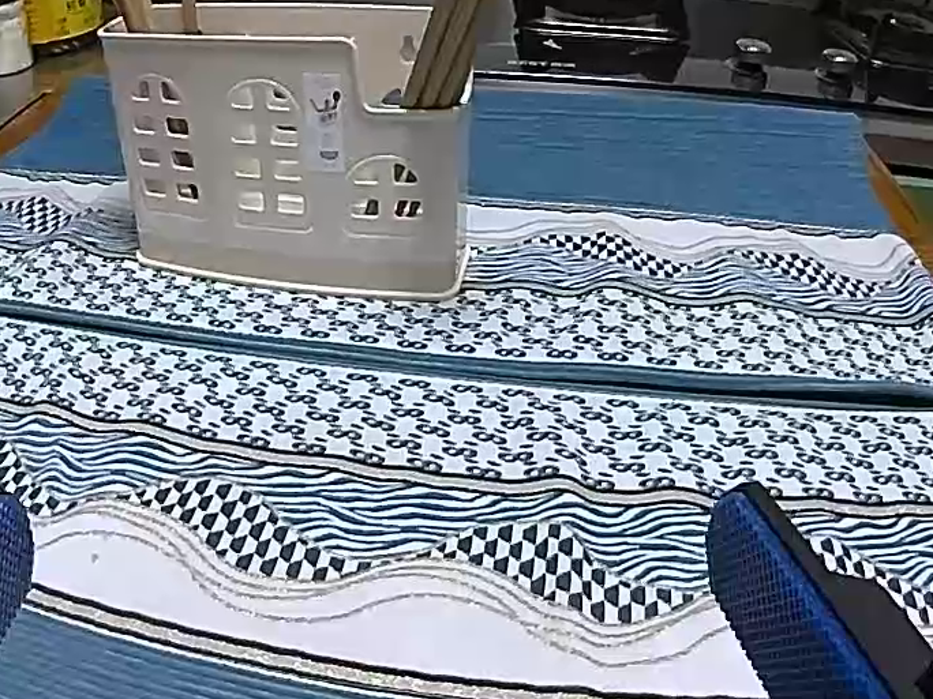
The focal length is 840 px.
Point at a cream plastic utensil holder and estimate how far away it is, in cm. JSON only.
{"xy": [270, 146], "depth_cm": 42.0}
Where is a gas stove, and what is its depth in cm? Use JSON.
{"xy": [588, 22], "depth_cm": 93.6}
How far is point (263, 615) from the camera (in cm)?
28.6
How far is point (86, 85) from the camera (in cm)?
73.6
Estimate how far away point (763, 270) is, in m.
0.46
